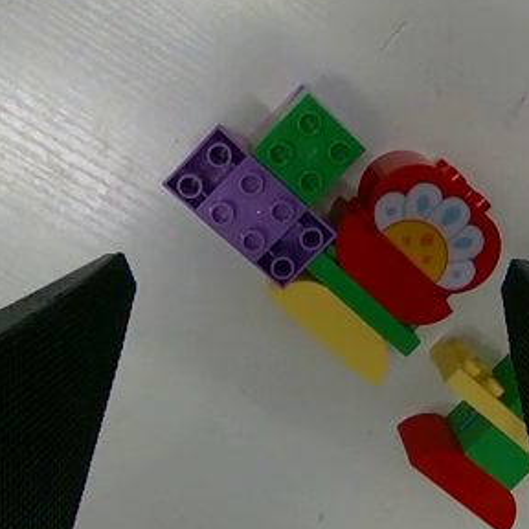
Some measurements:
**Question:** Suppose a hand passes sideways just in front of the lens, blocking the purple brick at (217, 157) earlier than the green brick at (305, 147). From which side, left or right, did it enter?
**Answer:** left

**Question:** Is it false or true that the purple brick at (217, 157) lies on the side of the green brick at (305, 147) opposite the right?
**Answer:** true

